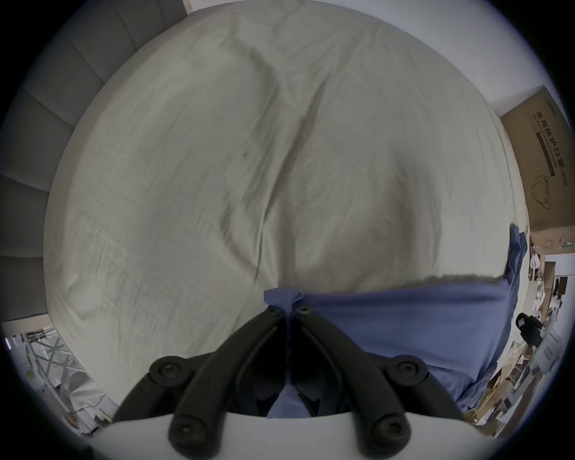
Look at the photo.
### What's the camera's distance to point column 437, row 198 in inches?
5.1 in

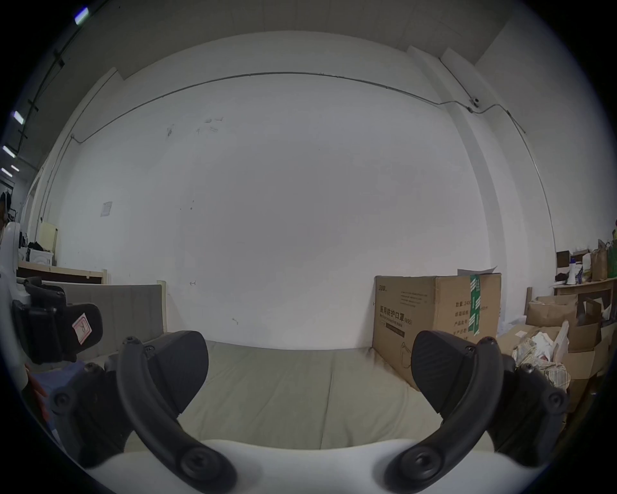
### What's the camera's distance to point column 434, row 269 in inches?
48.1 in

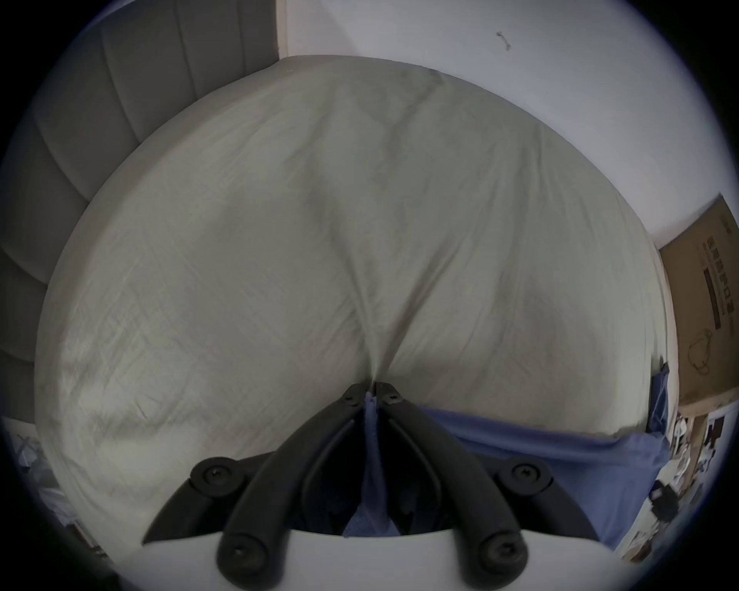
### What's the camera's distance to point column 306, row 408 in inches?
3.6 in

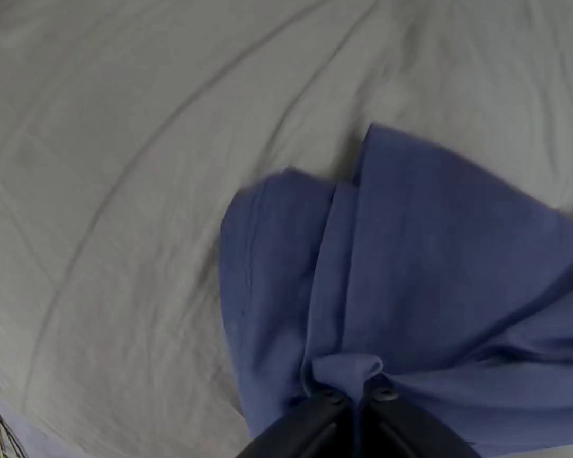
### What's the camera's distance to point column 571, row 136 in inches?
6.0 in

